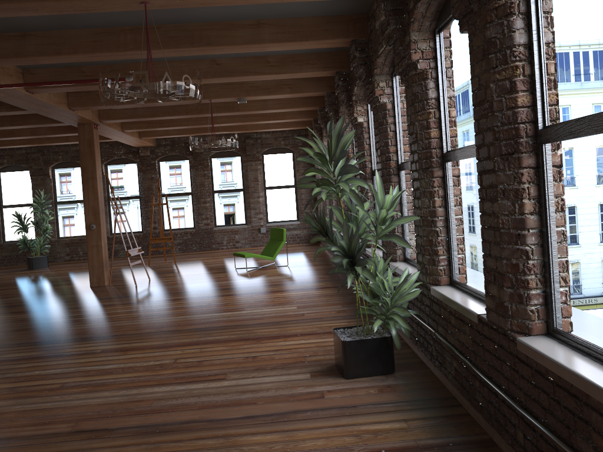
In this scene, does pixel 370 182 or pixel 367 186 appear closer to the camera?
pixel 367 186

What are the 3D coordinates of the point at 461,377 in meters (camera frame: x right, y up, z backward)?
(1.09, -1.19, -3.54)

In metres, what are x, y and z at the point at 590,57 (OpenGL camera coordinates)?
(1.23, 0.61, -2.21)

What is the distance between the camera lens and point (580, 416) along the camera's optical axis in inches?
84.5

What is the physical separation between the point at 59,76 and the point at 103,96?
11.5ft

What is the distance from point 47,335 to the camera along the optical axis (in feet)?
20.7

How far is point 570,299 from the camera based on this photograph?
2.46m

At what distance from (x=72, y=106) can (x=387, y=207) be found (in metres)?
6.40

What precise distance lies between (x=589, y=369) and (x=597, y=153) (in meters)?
0.89

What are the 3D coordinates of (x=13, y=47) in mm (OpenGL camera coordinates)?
(-3013, 1613, -5464)

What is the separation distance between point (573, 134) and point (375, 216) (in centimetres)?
182

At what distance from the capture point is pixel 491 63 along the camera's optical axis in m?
2.75

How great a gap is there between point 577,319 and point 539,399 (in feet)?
1.40

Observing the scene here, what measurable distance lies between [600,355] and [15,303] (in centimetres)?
887

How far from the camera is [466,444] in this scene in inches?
117

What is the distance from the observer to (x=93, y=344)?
5.75 metres

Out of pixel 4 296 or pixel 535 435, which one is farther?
pixel 4 296

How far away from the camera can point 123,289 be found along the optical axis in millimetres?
9365

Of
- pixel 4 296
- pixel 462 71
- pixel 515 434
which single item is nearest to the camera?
pixel 515 434

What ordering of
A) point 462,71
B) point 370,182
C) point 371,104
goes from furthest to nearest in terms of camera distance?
point 370,182 → point 371,104 → point 462,71

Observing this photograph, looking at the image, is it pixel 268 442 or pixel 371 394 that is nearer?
pixel 268 442

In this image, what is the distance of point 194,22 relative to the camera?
5.55m

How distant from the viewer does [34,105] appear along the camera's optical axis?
7.78 meters
